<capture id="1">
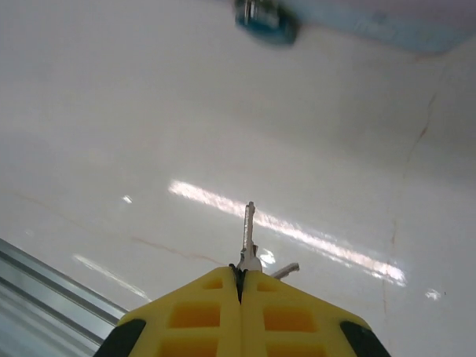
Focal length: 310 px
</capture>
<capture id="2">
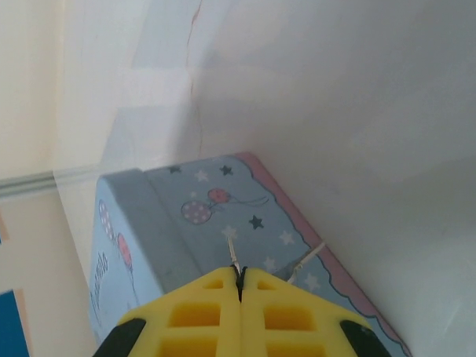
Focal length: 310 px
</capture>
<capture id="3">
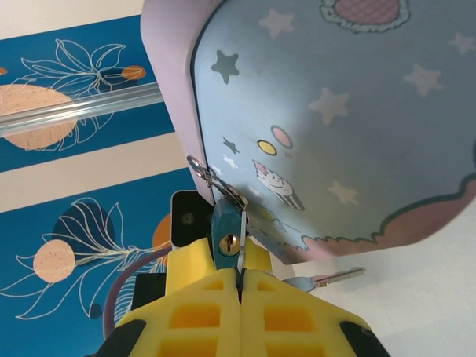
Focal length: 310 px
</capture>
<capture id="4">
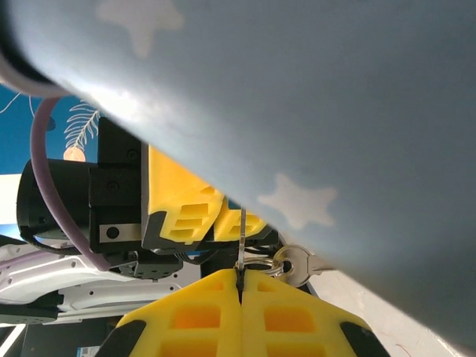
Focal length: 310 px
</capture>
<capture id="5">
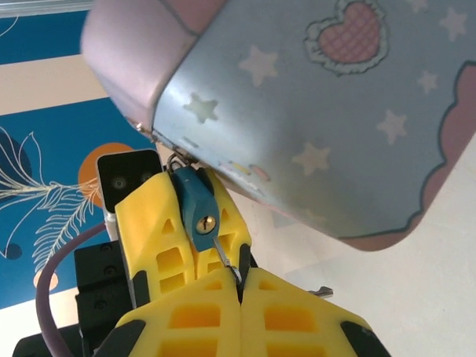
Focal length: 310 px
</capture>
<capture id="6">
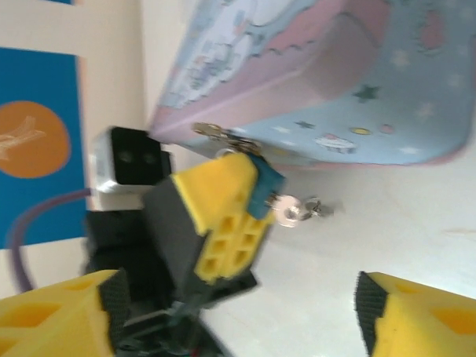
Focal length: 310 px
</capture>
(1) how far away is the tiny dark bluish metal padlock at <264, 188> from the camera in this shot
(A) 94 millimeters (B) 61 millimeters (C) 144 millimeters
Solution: C
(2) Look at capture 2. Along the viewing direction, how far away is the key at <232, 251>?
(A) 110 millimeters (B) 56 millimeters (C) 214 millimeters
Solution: A
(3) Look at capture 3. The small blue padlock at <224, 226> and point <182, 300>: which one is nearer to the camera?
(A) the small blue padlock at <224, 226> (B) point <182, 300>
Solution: B
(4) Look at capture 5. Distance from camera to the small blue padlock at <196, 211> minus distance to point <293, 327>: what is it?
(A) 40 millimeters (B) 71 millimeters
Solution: A
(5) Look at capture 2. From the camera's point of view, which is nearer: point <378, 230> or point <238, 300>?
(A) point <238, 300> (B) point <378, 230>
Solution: A
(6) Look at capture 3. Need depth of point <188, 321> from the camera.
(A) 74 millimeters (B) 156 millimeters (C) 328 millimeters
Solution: A
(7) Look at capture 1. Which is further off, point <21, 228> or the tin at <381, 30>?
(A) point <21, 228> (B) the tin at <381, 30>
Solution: A
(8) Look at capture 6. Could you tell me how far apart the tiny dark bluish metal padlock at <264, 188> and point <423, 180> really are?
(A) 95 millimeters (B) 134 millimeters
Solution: A
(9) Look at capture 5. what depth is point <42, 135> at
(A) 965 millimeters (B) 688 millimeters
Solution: B
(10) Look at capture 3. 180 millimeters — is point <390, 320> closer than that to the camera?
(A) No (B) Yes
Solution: A
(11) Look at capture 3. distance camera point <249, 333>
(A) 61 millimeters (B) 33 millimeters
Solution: A
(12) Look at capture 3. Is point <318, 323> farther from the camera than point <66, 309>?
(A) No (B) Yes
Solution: A
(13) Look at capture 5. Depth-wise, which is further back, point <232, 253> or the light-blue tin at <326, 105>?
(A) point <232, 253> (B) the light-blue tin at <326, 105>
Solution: A
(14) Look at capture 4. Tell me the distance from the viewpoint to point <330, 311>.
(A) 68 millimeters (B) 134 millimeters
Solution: A
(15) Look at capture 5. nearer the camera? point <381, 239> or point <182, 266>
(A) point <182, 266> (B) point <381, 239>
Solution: B
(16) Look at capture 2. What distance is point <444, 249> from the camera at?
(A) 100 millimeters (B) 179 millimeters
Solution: A
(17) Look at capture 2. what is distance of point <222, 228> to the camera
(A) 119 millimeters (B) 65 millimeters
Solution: A
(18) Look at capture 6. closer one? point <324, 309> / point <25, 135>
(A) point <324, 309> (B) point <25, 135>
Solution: A
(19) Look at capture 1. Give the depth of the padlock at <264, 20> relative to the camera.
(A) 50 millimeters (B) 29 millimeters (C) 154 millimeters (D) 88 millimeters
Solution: C
